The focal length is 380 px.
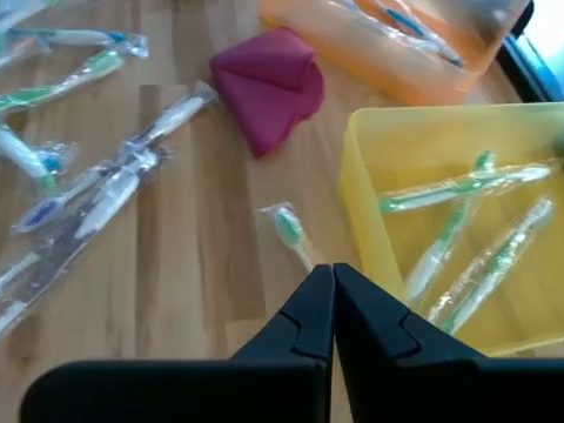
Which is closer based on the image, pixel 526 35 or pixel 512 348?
pixel 512 348

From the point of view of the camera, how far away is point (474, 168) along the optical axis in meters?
0.340

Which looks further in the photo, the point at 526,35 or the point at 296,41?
the point at 526,35

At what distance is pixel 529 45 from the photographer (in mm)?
1970

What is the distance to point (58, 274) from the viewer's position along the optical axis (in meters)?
0.263

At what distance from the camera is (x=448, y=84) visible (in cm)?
34.2

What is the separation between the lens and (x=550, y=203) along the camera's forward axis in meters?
0.330

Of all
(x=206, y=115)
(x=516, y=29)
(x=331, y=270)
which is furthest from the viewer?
(x=516, y=29)

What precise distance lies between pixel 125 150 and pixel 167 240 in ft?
0.285

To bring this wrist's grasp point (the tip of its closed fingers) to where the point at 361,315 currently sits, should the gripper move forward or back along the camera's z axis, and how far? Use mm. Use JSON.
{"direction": "back", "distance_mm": 37}

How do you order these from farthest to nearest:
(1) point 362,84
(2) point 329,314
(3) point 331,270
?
1. (1) point 362,84
2. (3) point 331,270
3. (2) point 329,314

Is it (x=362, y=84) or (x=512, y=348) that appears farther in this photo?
(x=362, y=84)

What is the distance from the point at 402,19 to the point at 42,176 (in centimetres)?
40.6

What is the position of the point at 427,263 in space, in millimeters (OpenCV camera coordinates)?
(113, 41, 289)

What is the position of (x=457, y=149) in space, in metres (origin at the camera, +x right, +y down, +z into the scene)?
(0.159, -0.056, 0.336)

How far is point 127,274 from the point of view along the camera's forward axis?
26.9 cm

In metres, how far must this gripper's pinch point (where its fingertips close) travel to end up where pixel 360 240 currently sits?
0.184

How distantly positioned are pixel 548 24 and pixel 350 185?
2.574 metres

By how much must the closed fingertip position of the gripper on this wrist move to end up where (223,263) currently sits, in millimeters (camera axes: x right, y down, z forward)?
(-58, 20, 172)

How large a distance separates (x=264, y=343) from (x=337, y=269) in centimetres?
4.1

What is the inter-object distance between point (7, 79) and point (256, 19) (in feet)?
0.817

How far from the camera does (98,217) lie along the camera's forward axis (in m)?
0.278

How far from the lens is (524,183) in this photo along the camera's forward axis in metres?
0.341

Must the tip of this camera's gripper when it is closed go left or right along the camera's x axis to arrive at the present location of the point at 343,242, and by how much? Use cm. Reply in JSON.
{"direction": "right", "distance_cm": 3.3}

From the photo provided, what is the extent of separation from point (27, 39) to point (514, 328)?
48.6 cm

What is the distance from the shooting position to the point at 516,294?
29.2 centimetres

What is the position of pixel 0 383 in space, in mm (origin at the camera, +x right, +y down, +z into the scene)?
(-165, 101, 230)
